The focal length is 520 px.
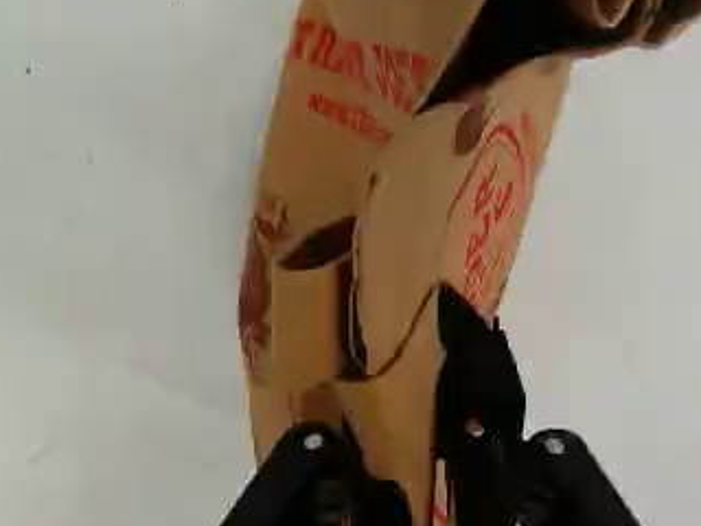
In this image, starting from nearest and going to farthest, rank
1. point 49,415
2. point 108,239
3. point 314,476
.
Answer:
1. point 314,476
2. point 108,239
3. point 49,415

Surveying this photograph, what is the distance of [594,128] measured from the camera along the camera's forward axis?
382mm

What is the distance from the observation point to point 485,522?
107 mm

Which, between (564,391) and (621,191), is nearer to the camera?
(621,191)

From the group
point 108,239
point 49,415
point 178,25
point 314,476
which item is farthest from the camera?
point 49,415

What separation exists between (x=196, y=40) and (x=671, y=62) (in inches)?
13.87

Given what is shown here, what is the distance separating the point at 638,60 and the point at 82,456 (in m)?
0.584

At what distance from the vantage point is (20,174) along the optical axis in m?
0.418

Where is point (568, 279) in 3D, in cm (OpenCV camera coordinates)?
(19.1, 1.5, 43.7)

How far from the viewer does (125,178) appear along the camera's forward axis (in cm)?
41.5

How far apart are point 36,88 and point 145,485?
0.360m

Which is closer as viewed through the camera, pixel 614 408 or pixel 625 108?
pixel 625 108

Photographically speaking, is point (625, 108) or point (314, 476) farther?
point (625, 108)

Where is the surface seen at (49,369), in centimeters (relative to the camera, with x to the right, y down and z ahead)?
(-24.8, 8.7, 48.7)

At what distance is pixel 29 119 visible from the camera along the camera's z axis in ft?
1.315

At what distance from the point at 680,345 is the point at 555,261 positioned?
16.1cm

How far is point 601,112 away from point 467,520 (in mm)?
361

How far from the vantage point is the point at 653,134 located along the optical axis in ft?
1.253

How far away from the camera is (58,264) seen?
0.446m

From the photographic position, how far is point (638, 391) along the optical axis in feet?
1.583

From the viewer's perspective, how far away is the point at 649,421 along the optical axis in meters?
0.497

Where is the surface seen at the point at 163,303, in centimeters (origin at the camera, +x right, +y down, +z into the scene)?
(-14.9, 3.2, 45.8)

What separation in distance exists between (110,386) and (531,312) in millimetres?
370
